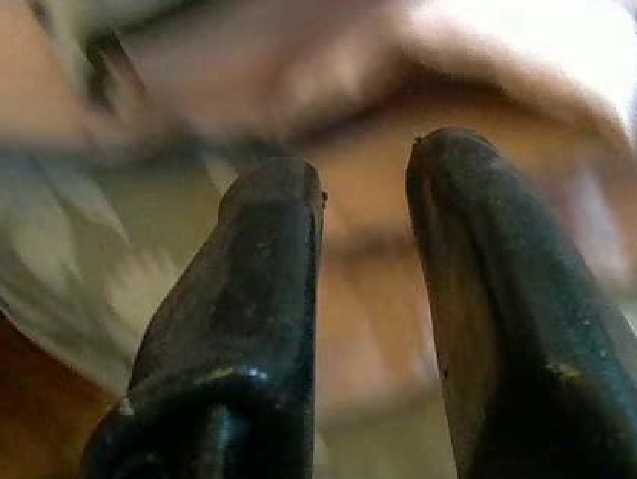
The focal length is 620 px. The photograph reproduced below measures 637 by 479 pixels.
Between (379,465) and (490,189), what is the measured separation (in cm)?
15.5

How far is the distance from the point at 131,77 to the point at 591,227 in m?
0.14

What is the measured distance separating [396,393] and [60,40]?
136 mm

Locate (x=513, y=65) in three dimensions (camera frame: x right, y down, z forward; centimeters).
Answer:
(4.0, -3.6, 12.5)

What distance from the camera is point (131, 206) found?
21.3 cm

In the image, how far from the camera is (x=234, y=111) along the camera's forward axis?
167mm

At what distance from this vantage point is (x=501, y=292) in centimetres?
6.1

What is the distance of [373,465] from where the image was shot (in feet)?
0.67

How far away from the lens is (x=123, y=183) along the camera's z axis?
8.27 inches

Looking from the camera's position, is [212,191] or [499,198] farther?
[212,191]

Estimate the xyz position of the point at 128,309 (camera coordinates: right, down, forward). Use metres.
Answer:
(-0.069, 0.025, 0.225)

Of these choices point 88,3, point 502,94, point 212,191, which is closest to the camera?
point 502,94

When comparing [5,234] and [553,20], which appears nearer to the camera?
[553,20]

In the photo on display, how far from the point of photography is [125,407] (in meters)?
0.07

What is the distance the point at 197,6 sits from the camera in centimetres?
15.1

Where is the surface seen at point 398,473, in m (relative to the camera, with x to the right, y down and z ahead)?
(0.026, 0.077, 0.203)

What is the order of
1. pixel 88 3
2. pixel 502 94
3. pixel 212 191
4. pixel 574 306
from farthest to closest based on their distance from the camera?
pixel 212 191 > pixel 88 3 > pixel 502 94 > pixel 574 306

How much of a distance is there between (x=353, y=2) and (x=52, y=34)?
3.32 inches

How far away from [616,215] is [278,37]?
106mm

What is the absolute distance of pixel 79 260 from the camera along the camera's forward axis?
226 mm

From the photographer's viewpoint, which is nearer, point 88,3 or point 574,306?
point 574,306

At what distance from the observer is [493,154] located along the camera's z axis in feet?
0.30

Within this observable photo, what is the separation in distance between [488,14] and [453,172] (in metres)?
0.07
